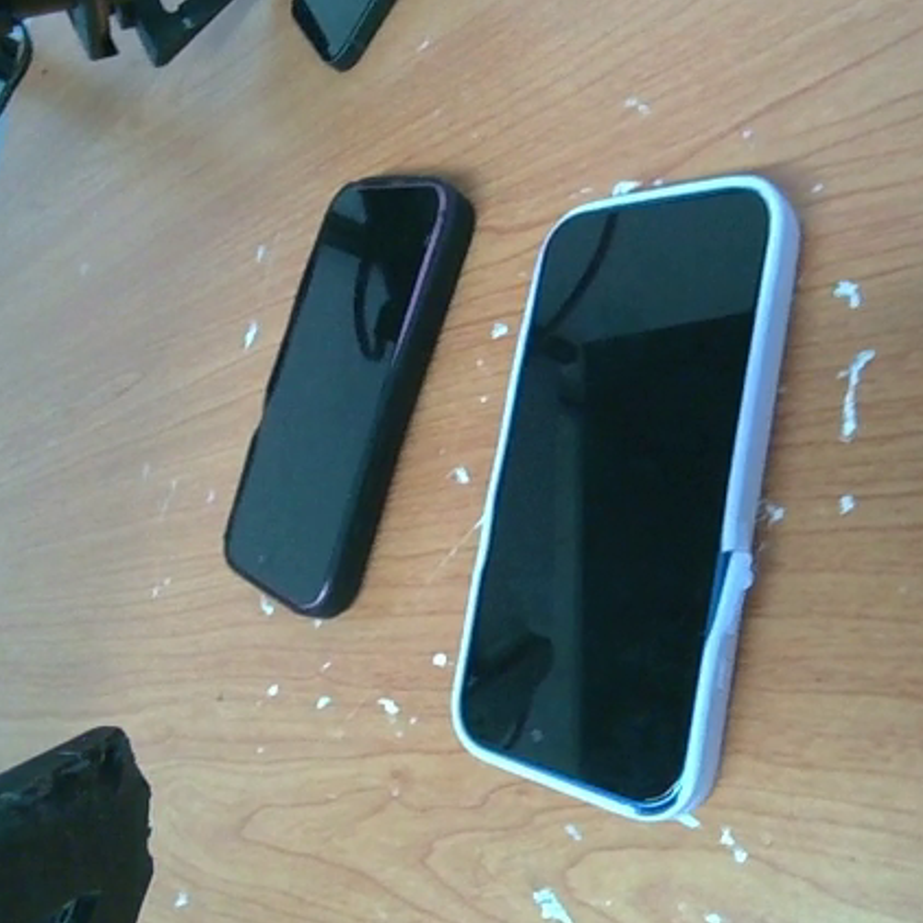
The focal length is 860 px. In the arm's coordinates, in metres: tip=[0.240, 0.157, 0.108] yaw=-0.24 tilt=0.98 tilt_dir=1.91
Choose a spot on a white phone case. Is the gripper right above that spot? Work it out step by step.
White phone case: at (781, 250)
Where the gripper would land: (885, 759)
Gap right in the picture ≈ -0.006 m
Gap up in the picture ≈ 0.111 m
Picture right, in the arm's axes = (cos(yaw), sin(yaw)) = (cos(-0.24), sin(-0.24)) = (0.971, -0.238)
Picture up, in the arm's axes = (-sin(yaw), cos(yaw)) = (0.238, 0.971)
Move = gap right · picture right + gap up · picture up = -0.006 · (0.971, -0.238) + 0.111 · (0.238, 0.971) = (0.021, 0.109) m
Goal = tip + move = (0.240, 0.157) + (0.021, 0.109) = (0.261, 0.266) m
Length of the move = √(0.021² + 0.109²) = 0.111 m
Lined up (within 0.02 m)? 0.111 ≥ 0.02, so no
